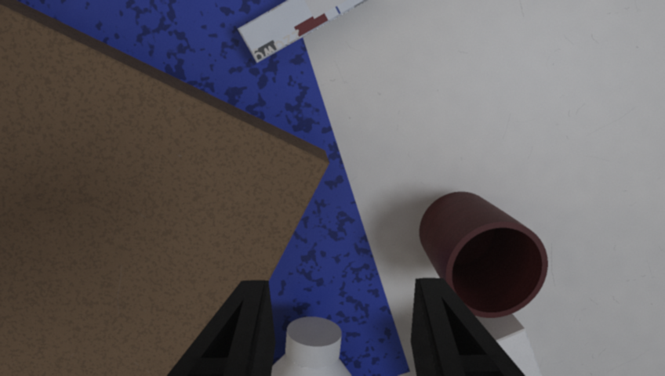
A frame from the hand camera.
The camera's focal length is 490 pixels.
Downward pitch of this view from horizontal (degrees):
74
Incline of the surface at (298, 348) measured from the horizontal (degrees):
36
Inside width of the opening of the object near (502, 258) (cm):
4.5
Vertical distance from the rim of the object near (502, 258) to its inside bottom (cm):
5.5
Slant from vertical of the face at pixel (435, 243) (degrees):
2
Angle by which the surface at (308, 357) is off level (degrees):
12
